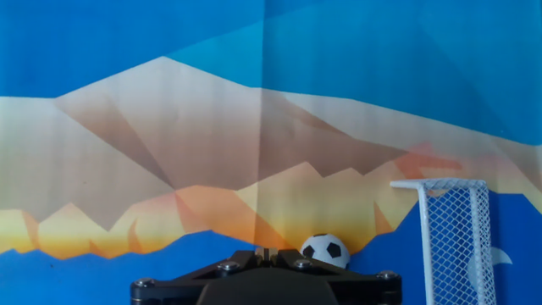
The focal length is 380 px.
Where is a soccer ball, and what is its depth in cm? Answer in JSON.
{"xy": [323, 248], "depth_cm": 24.7}
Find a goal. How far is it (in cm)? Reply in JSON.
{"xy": [454, 198], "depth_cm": 27.7}
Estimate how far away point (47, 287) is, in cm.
26.7
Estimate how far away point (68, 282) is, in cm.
26.8
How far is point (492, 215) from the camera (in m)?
0.280
